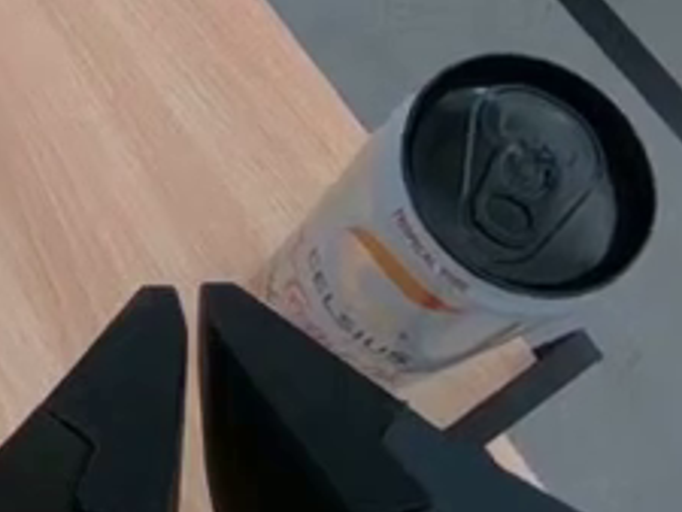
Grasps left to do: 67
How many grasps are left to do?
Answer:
There are 67 grasps left to do.
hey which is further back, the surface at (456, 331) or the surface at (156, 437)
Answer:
the surface at (456, 331)
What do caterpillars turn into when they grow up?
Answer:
Caterpillars turn into butterflies or moths.
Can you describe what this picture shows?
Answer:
A black gripper is pointed towards a white Celsius drink can with a dark top, standing near the edge of a light wooden surface.
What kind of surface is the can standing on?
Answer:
It is standing on a light wooden surface.
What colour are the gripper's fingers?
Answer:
The gripper's fingers are black.
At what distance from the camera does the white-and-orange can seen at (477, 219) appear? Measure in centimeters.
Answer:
~21.1 centimeters
